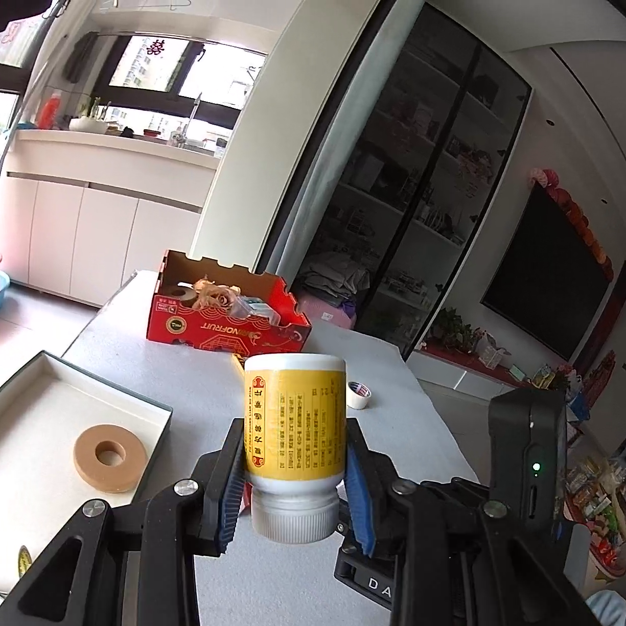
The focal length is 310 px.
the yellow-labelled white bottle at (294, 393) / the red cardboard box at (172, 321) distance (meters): 0.455
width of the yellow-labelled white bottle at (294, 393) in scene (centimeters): 3.2
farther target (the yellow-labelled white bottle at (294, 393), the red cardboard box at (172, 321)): red cardboard box
